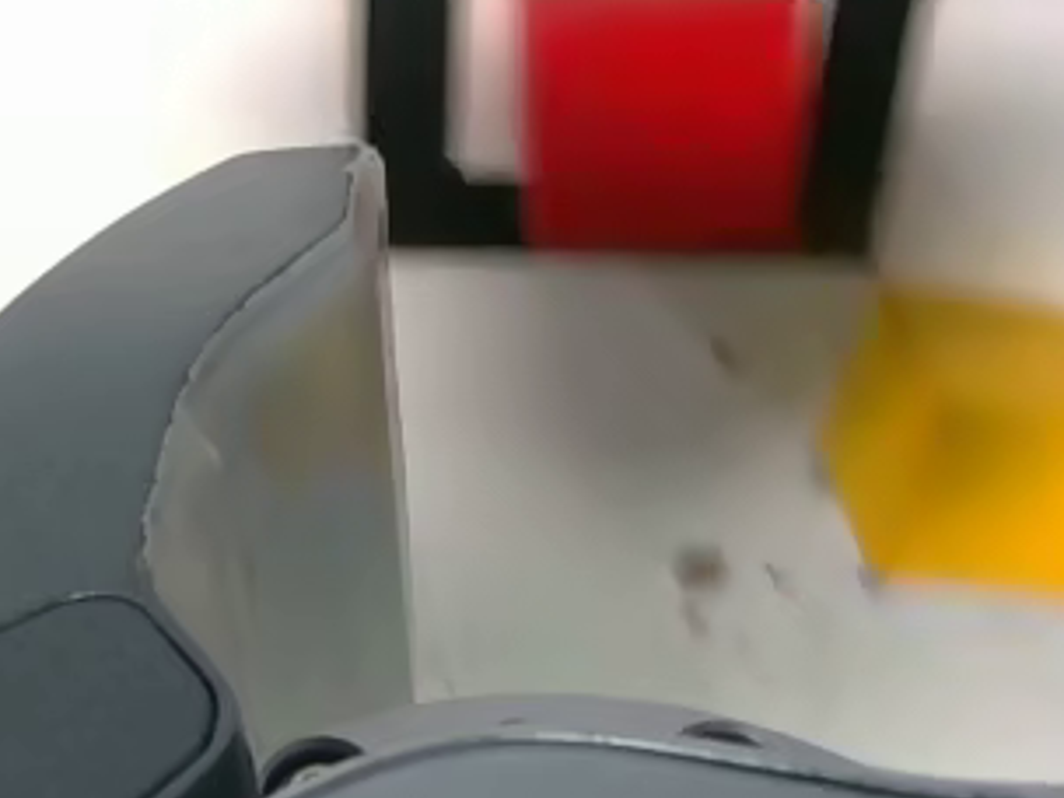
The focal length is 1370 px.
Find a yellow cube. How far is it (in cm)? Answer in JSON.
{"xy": [992, 442], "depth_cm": 23.0}
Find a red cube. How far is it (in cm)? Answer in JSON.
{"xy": [673, 40], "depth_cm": 19.4}
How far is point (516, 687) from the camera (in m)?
0.317
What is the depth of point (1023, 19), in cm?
23.2
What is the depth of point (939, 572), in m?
0.244
